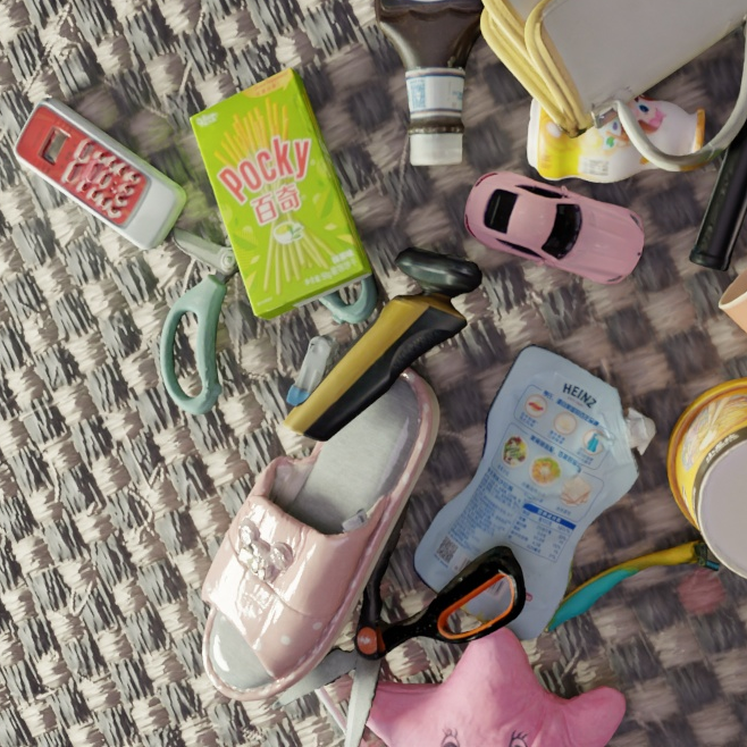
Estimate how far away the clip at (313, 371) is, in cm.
76.0
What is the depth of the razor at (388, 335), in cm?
70.4
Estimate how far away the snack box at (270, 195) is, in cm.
72.6
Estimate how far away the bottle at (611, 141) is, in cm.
66.9
